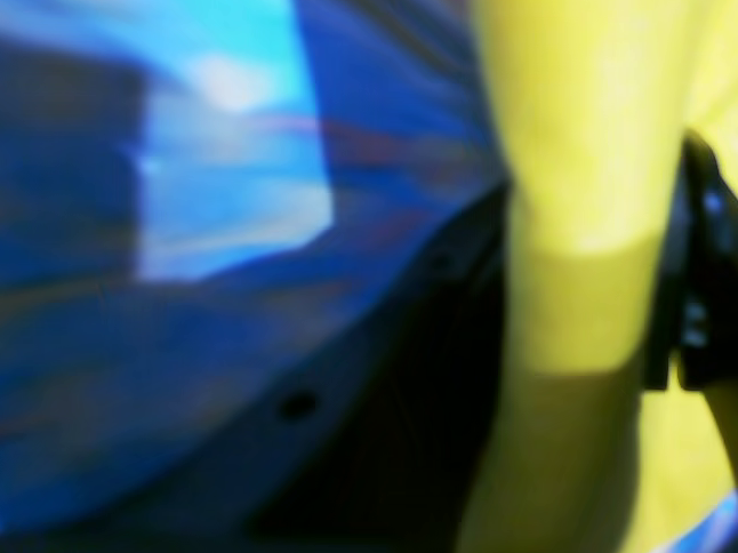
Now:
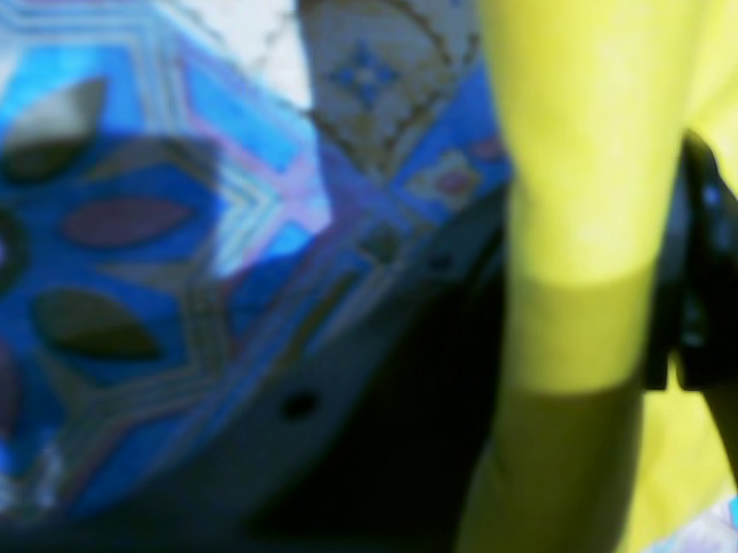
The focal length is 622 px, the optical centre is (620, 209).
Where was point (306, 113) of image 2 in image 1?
moved
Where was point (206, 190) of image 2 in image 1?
moved
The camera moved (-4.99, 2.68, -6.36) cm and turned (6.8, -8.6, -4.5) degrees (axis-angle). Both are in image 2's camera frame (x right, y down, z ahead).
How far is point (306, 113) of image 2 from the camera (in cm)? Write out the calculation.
In image 1: it moved, so can't triangulate
Depth by eye ≈ 11.8 cm
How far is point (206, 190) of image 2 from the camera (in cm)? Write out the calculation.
In image 1: it moved, so can't triangulate
Depth by eye ≈ 11.1 cm
